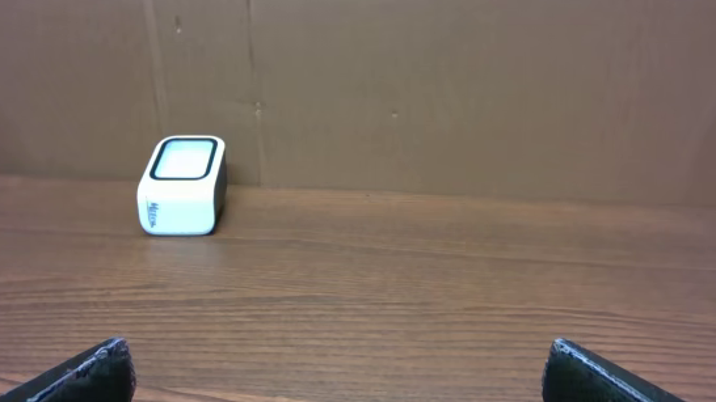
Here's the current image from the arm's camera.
Question: How far does the point at (x=555, y=330) lie from the point of view of this shot?
Answer: Approx. 374 millimetres.

Question: How far does the point at (x=487, y=190) lie from the point of view of this shot?
Answer: Approx. 625 millimetres.

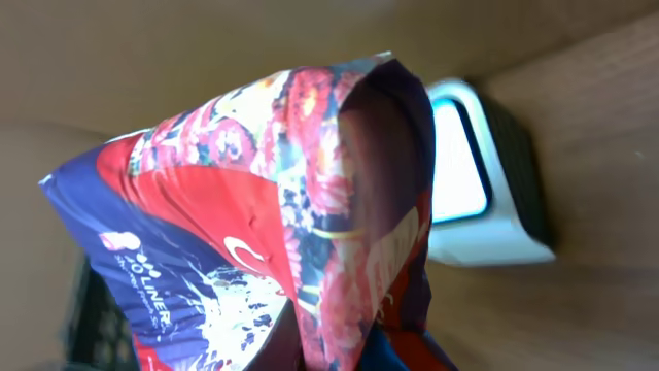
Question: How far does the point at (x=524, y=152) lie from the point of view of this shot?
Answer: Approx. 245 millimetres.

Question: How far does the point at (x=250, y=63) lie from the point of view of this shot?
Answer: Approx. 307 millimetres.

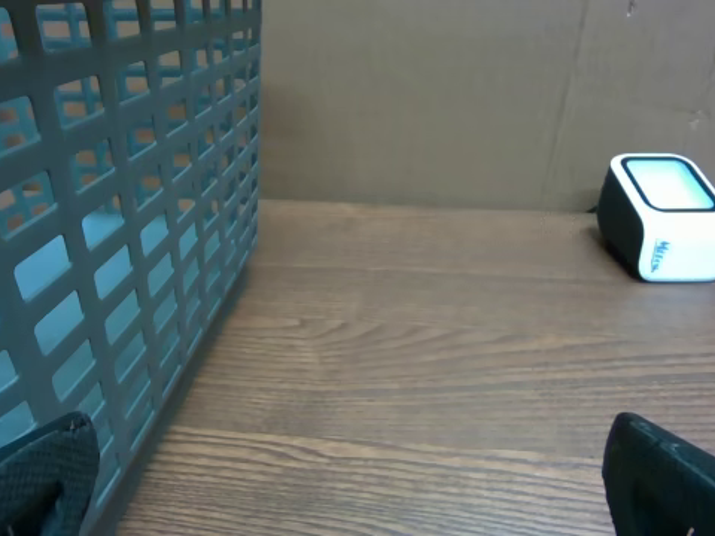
Question: How far does the point at (x=280, y=241) lie from the point of view of this shot?
Answer: Approx. 532 millimetres.

Question: How far does the point at (x=574, y=316) lie from the point of view of this shot?
Answer: Approx. 420 millimetres.

